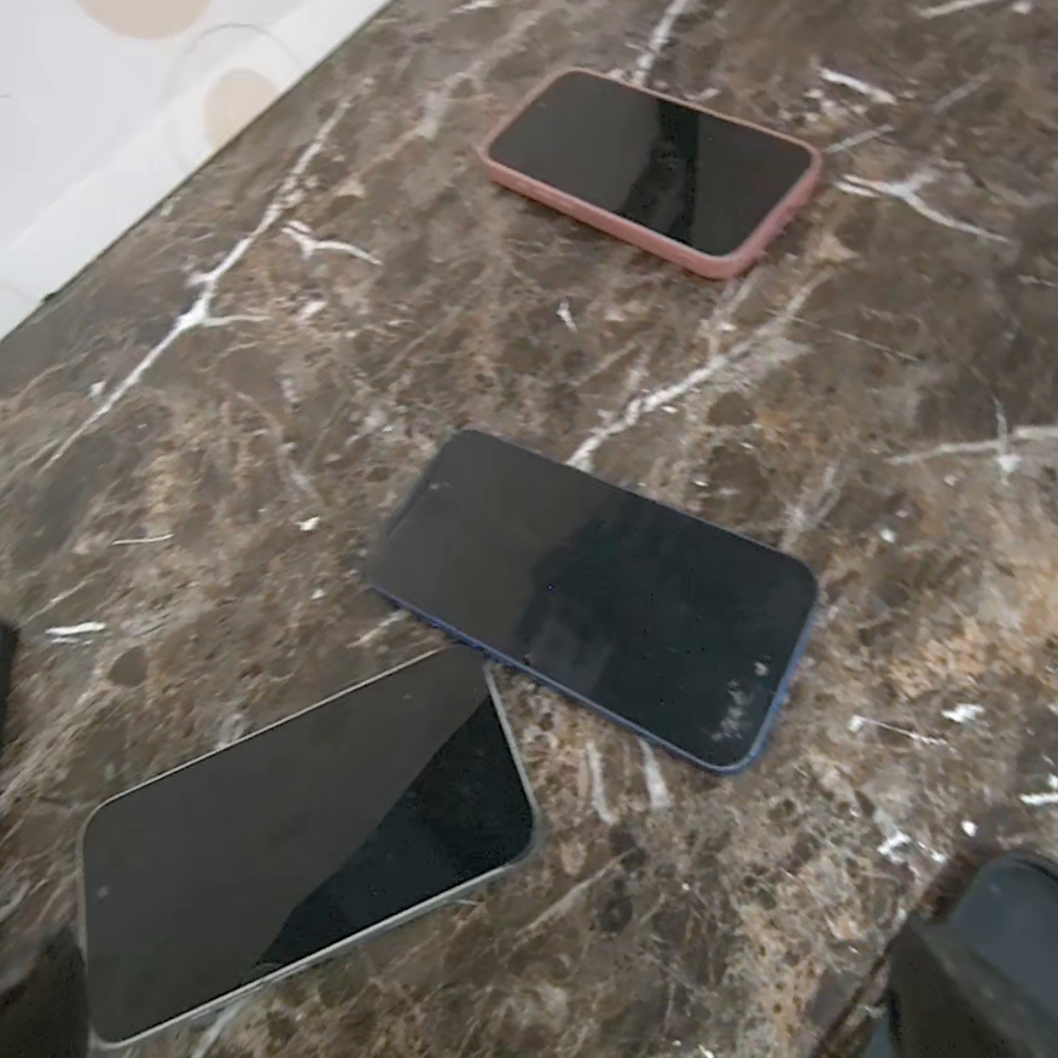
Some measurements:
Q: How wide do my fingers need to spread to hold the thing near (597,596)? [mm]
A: 69
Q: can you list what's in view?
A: there's a phone in a pink case, a phone with a blue edge, a phone with a silver edge, a brown marbled surface, a pale surface with beige circles in the corner, and some dark shapes at the edges.
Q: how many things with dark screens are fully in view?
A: there are three of them.
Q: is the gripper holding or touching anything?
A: nothing that i can see
